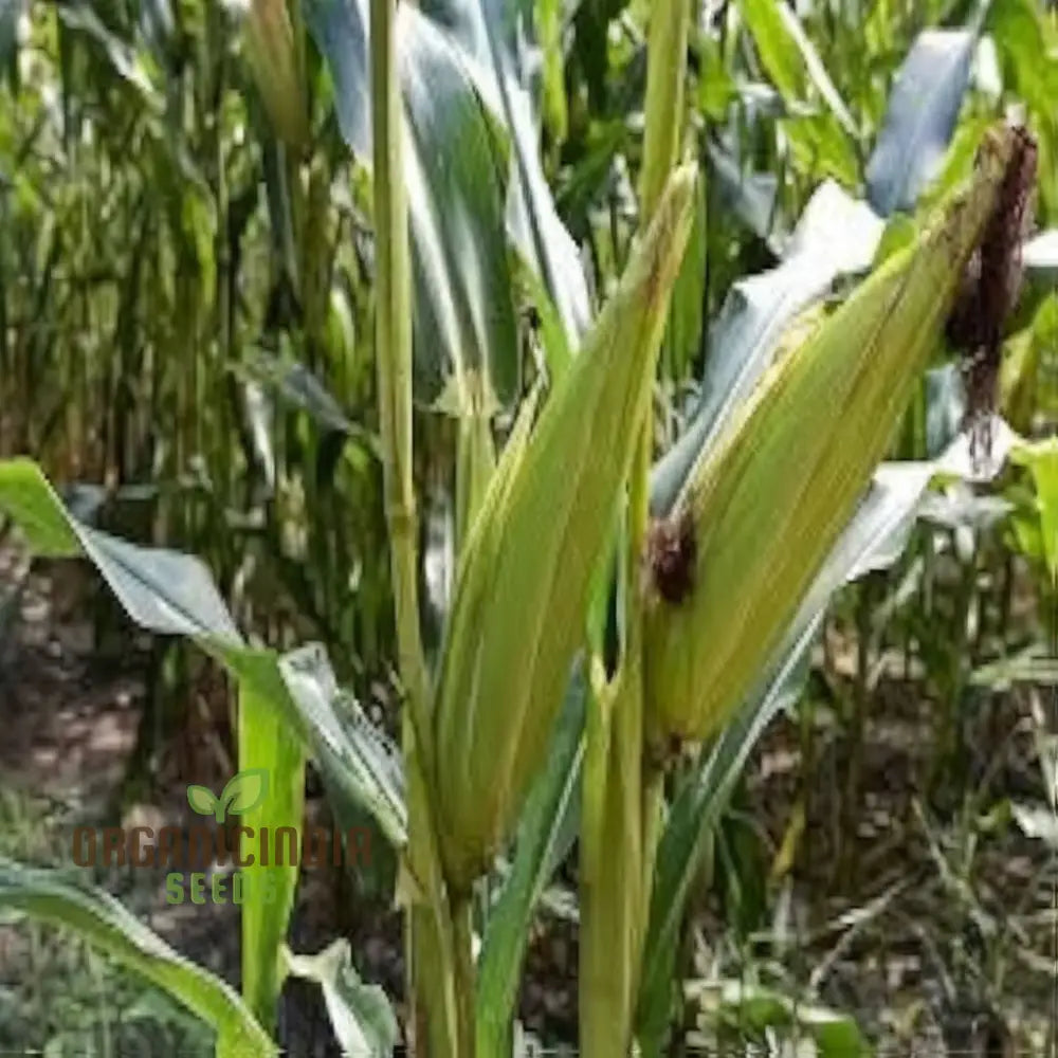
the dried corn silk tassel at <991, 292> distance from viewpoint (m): 1.34
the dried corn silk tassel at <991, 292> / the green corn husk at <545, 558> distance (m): 0.19
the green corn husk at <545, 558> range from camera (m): 1.38
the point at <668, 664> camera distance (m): 1.40
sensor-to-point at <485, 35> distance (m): 1.61
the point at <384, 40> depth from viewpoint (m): 1.33
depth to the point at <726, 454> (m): 1.40
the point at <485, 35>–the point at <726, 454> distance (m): 0.30
